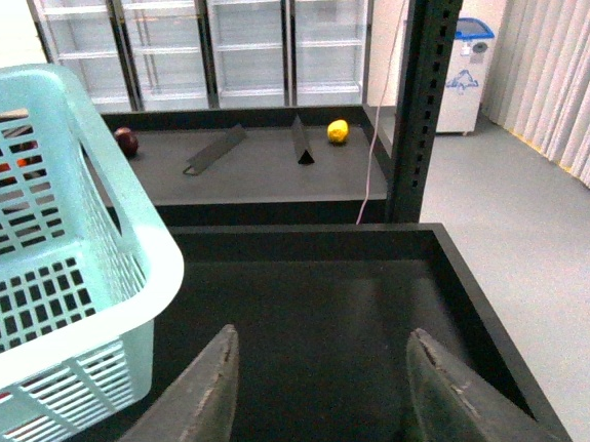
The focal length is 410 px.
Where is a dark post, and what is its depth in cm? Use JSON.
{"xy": [422, 102], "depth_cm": 66.8}
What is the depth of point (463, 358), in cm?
59.7
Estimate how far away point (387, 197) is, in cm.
82.4
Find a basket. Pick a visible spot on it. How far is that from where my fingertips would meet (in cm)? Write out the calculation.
Where the fingertips would meet: pixel (320, 342), depth ≈ 10.0 cm
Basket: pixel (52, 255), depth ≈ 42.2 cm
Ahead = object depth - fingertip depth = 42.2 - 10.0 = 32.2 cm
Right of the fingertips ≈ -25.3 cm
Down from the fingertips ≈ -1.8 cm
Distance = √(ahead² + right² + down²) = √(32.2² + (-25.3)² + (-1.8)²) = 41.0 cm
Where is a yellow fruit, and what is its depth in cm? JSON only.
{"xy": [340, 130], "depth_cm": 126.6}
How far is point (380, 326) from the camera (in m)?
0.659
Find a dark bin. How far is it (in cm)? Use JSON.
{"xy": [453, 255], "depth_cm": 71.0}
